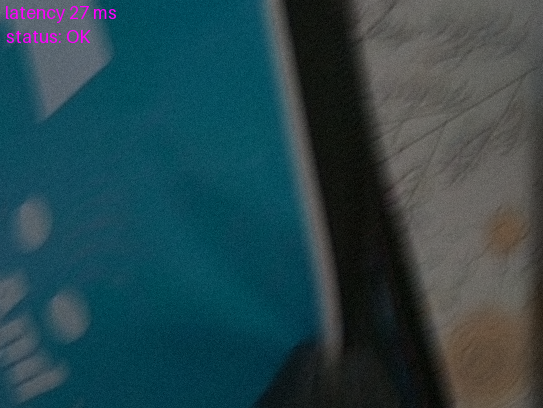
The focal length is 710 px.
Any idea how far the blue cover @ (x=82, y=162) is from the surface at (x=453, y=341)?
around 170 millimeters
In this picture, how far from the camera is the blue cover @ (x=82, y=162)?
around 178 millimeters
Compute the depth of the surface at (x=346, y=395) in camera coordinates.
around 113 millimeters
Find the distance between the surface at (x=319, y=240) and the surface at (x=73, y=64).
around 80 millimeters
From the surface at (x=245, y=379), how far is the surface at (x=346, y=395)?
around 43 millimeters
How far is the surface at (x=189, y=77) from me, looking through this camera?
around 158 millimeters
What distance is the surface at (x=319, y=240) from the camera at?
around 140 millimeters
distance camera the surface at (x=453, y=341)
around 280 millimeters
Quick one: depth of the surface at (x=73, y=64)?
around 180 millimeters
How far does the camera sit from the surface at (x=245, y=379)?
around 151 millimeters
